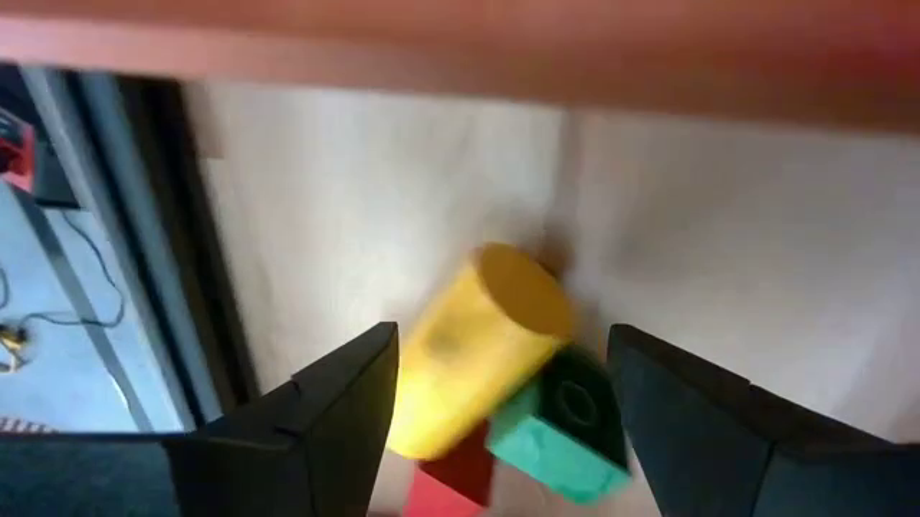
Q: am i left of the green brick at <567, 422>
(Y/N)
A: Y
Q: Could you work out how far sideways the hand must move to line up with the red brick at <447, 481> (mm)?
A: About 15 mm left.
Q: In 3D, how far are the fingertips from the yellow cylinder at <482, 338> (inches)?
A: About 0.4 in straight-line.
